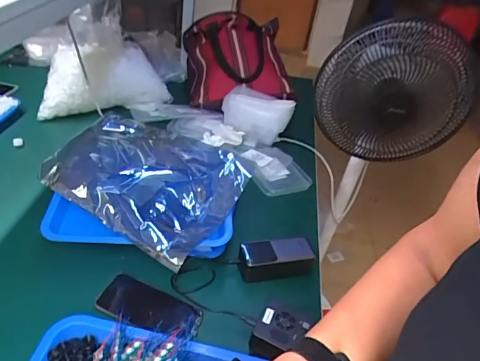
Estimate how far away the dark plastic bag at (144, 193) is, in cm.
74.3
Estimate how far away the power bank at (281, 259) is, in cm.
70.6
